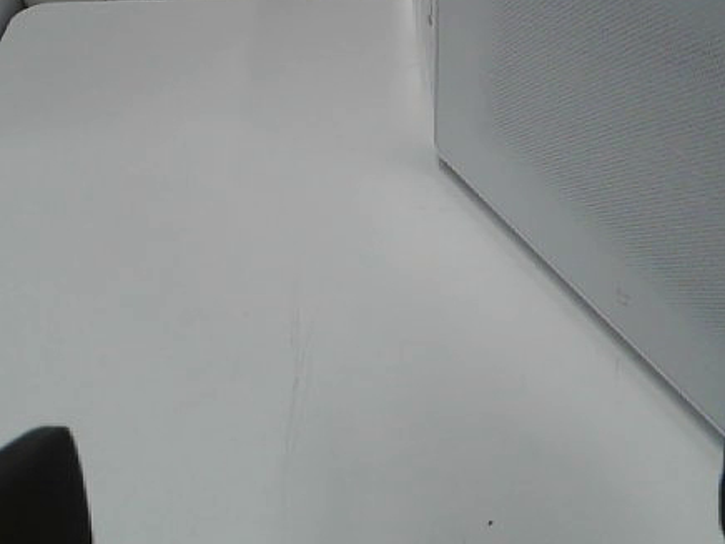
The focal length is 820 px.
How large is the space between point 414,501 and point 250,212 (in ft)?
0.73

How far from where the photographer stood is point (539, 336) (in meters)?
0.44

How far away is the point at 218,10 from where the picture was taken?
0.69 m

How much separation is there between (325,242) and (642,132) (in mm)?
212

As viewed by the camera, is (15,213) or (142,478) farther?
(15,213)

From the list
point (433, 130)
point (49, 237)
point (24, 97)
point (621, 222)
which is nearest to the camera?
point (621, 222)

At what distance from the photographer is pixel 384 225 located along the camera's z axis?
50.8cm

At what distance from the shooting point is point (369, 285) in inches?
18.72

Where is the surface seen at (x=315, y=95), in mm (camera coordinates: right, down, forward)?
(-34, -129, 602)

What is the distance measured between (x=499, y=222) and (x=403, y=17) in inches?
9.57

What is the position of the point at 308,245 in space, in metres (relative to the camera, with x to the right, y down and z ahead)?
(-0.033, -0.016, 0.500)

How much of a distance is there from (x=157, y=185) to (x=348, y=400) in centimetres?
21.4

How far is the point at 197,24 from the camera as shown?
674mm

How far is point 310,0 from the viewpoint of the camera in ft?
2.26

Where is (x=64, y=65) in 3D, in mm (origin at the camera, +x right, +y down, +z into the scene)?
(-227, -157, 645)

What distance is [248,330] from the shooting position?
1.507ft

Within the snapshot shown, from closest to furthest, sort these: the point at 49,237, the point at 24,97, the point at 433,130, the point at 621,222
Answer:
1. the point at 621,222
2. the point at 49,237
3. the point at 433,130
4. the point at 24,97

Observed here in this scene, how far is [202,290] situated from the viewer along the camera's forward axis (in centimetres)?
48.2

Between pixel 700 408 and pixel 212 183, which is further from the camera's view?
pixel 212 183

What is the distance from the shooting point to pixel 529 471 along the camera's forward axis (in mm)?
390

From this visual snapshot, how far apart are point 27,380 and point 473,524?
245 millimetres

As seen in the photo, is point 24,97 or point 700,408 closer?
point 700,408

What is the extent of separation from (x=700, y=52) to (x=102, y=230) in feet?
1.20
